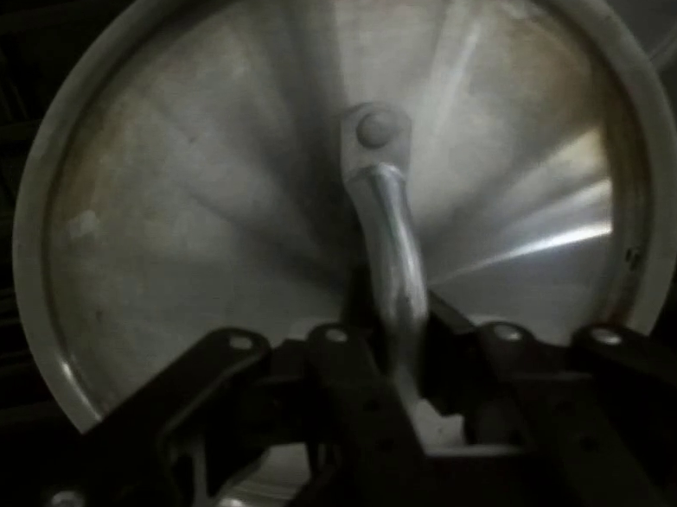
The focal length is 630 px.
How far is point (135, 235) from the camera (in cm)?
17.8
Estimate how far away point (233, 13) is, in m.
0.160
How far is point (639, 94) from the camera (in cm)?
16.5
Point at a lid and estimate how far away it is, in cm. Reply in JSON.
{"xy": [186, 222], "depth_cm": 17.6}
